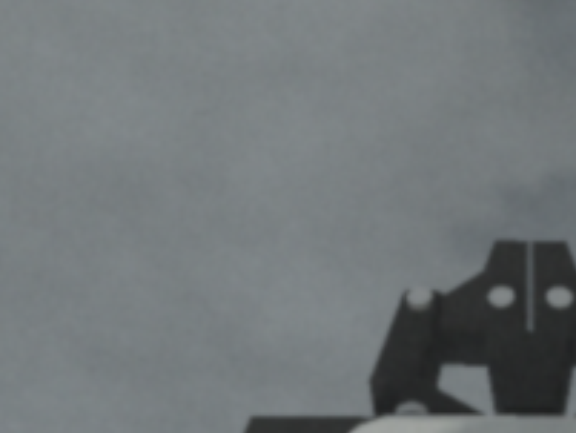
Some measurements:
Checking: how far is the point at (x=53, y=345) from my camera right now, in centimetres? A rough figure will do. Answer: 35 cm
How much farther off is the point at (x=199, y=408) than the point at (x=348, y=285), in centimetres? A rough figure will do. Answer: 9 cm
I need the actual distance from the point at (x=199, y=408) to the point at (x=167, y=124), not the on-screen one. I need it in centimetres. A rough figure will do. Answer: 17 cm
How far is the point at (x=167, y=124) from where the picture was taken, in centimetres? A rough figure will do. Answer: 25 cm
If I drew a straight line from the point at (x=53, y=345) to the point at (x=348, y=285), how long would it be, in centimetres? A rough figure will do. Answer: 14 cm
